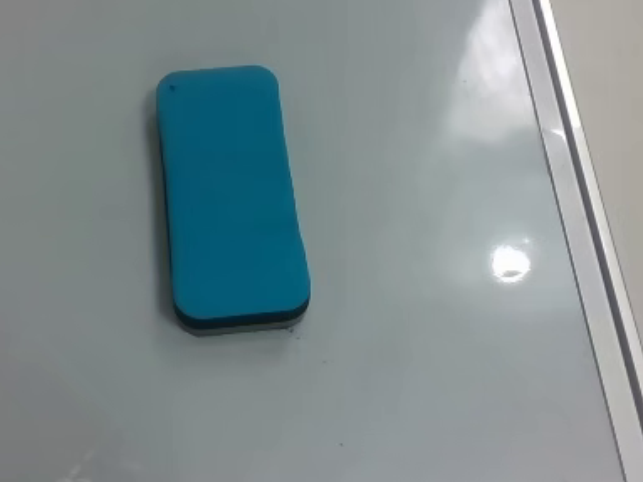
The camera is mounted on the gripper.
(1) Give me the depth of the eraser at pixel <229, 197>. Use centimetres.
Solution: I'd say 42.7 centimeters.
(2) From where this photo was taken, how far away is the spot at pixel <536, 328>, in centimetres?
Solution: Its depth is about 42.5 centimeters.
(3) Tell me the distance from the viewpoint to the spot at pixel <200, 398>. Use centimetres.
Solution: Approximately 39.6 centimeters.
